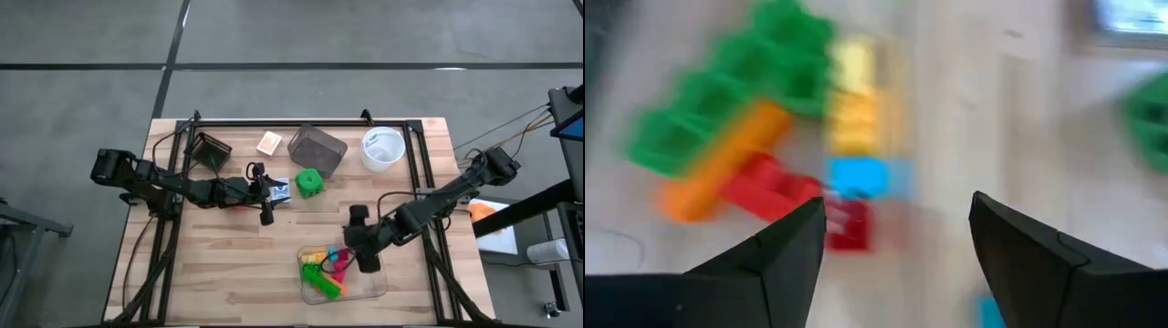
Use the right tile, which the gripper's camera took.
Prompt: The long orange brick located at 722,164 — how far ahead of the fingertips along the approach axis? [inches] Number only.
Response: 3.0

Prompt: If the gripper were to line up with the long orange brick located at 722,164, would it shift left or right?
Response: left

